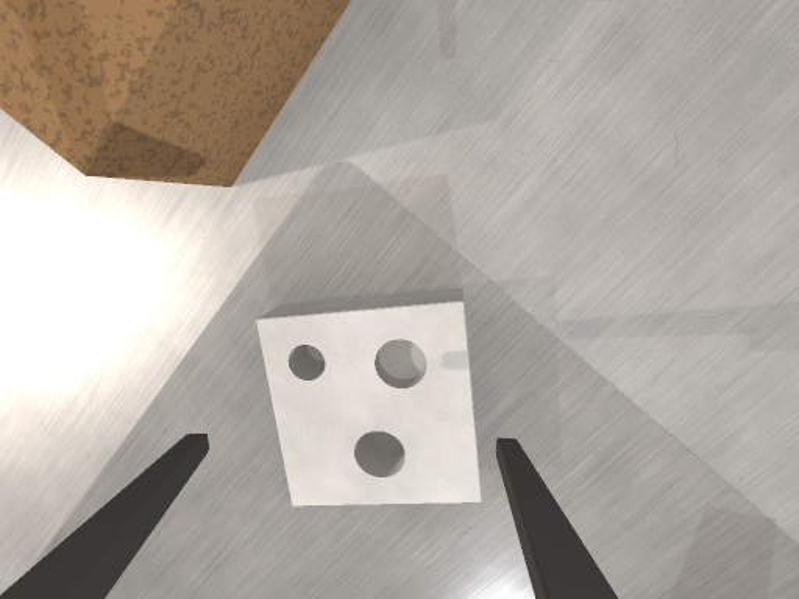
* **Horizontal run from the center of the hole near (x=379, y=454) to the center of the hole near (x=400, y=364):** 4.3 centimetres
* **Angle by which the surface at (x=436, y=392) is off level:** 0 deg
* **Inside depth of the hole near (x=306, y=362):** 2.3 centimetres
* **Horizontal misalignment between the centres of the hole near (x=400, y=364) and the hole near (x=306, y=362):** 4.0 centimetres
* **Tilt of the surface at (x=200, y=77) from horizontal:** 90 deg
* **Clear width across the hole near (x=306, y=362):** 1.6 centimetres
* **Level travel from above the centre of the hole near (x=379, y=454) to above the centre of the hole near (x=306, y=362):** 5.1 centimetres
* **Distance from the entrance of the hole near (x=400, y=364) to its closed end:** 1.0 centimetres
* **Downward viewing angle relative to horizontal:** 76 deg
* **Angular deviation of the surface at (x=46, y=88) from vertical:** 90 deg
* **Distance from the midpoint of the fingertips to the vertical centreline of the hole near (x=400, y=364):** 1.3 centimetres
